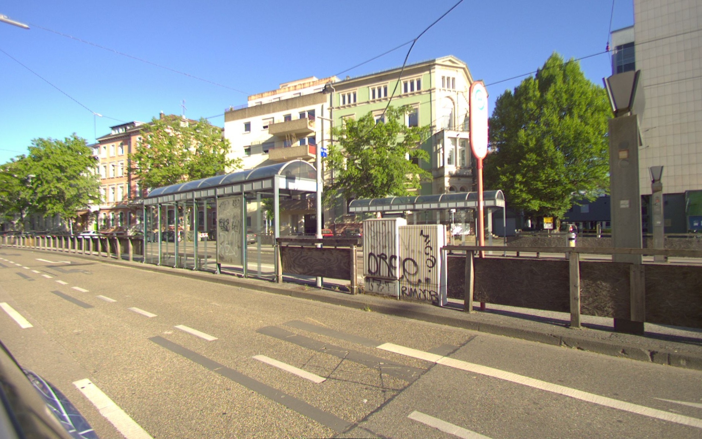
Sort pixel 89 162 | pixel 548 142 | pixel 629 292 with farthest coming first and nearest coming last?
1. pixel 89 162
2. pixel 548 142
3. pixel 629 292

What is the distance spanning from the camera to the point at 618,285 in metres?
4.48

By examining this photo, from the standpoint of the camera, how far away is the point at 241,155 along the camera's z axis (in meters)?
43.9

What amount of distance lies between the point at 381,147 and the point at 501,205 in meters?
15.8

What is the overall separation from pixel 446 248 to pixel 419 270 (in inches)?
23.6

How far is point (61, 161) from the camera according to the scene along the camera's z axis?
50.0m

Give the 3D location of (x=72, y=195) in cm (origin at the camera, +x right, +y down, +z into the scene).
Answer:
(-3759, -297, 5015)

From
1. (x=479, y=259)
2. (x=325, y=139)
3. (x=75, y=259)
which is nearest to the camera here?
(x=479, y=259)

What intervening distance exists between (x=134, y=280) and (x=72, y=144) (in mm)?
56736

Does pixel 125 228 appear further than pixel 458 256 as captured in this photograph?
Yes

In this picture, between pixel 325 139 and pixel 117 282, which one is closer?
pixel 325 139

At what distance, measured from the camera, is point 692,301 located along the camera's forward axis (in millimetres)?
4032

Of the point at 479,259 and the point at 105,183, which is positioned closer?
the point at 479,259

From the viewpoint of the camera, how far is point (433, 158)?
108ft

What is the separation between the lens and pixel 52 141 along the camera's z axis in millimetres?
51698

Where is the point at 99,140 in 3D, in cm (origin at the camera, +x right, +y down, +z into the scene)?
(-3894, -1202, 5777)

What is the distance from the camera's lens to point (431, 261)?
619 cm

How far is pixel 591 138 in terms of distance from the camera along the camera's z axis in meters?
24.8

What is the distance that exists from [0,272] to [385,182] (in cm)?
2153

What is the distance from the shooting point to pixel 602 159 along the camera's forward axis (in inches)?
1026

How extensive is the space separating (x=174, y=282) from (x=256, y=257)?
2617mm

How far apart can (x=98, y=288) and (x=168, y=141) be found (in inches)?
1473

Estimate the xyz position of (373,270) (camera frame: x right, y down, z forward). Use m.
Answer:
(0.52, 0.95, 6.89)
